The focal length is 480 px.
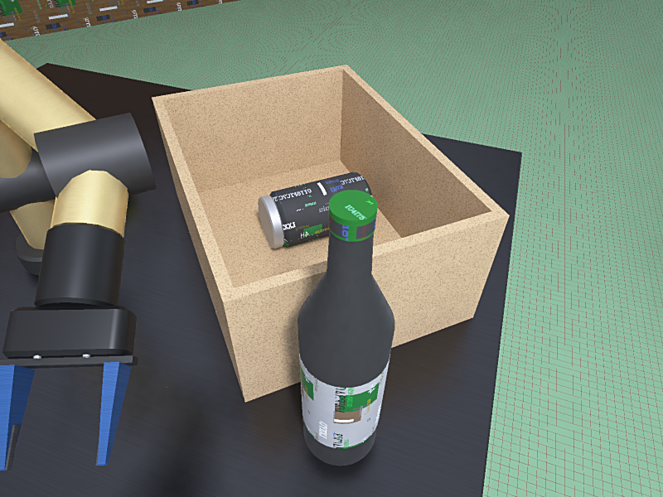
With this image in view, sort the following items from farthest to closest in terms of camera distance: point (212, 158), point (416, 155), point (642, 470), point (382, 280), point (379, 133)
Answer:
point (642, 470) > point (212, 158) > point (379, 133) > point (416, 155) > point (382, 280)

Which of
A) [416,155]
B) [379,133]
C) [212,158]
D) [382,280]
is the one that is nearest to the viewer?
[382,280]

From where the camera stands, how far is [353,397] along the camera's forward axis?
1.253 feet

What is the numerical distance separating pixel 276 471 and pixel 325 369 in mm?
176

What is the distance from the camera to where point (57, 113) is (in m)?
0.40

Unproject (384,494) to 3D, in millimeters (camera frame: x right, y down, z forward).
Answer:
(50, 235, 456)

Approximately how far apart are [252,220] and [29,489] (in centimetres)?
42.5

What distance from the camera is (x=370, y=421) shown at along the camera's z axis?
1.406ft

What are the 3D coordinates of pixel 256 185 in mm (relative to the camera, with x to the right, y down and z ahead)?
(-126, -105, 800)

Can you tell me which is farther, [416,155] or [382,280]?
[416,155]

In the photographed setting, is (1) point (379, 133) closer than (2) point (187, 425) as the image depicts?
No

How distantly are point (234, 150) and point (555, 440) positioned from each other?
0.97 meters

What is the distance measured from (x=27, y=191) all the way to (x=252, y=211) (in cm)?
29.9

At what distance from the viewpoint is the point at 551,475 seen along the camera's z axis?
1055 mm

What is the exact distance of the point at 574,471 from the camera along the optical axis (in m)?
1.06

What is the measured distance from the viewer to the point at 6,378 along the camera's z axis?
13.44 inches

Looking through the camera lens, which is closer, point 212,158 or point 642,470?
point 212,158

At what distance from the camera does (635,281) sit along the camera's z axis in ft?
4.86

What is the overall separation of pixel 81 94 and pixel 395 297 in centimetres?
88.8

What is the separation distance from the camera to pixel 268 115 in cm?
74.4

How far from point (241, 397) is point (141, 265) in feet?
0.85

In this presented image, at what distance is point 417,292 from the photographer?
1.701 ft

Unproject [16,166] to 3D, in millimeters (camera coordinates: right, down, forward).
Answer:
(-364, -95, 552)
